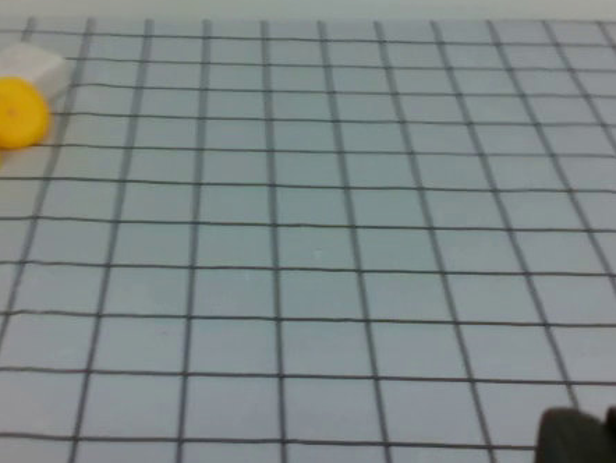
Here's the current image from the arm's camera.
(1) In terms of distance to the camera, which is greater: the point at (512,158) or the point at (49,451)?
a: the point at (49,451) b: the point at (512,158)
Solution: b
(2) In terms of distance to the camera, which is greater: the point at (166,456) or the point at (540,279)?
a: the point at (166,456) b: the point at (540,279)
Solution: b
(3) What is the distance between the camera and the point at (579,35)?
a: 74 cm b: 36 cm
Solution: a
(4) What's the camera depth reading for the point at (142,48)?
a: 67 cm b: 36 cm
Solution: a
